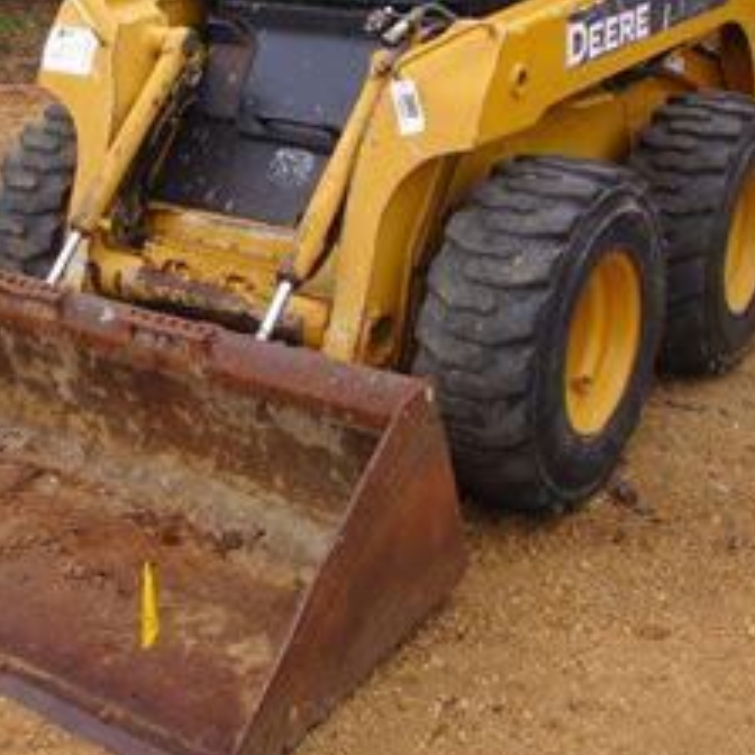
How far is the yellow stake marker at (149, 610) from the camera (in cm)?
335.0
